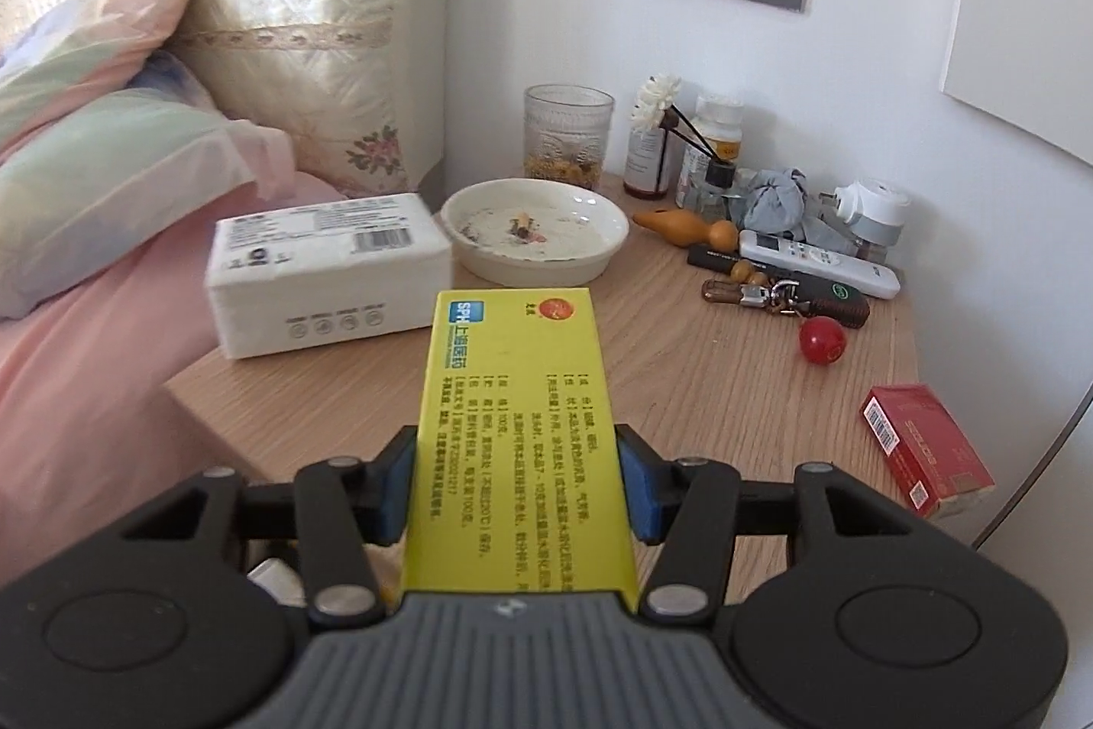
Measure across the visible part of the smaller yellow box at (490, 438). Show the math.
Actual span ≈ 4.5 cm
Endpoints: (419, 433), (616, 449)
Apparent span = √((616 - 419)² + (449 - 433)²) = 198 px
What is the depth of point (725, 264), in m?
0.412
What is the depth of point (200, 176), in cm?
38.9
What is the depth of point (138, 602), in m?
0.050
